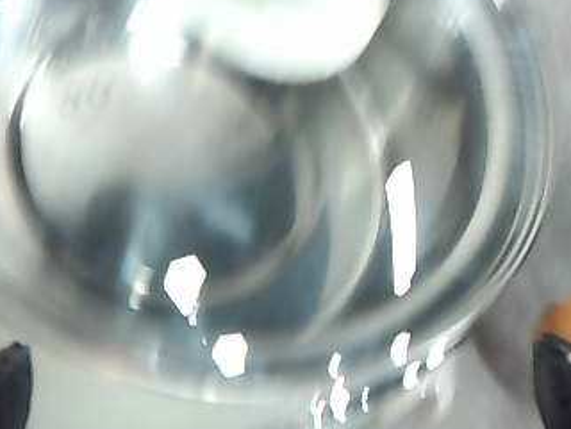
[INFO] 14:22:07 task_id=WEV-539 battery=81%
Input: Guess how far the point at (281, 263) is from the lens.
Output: 365 millimeters
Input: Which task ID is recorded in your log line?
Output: The task ID is WEV-539.
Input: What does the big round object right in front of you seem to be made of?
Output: Clear glass or plastic
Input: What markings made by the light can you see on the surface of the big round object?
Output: Bright white glare spots
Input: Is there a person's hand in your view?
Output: No, I don't see a person's hand.
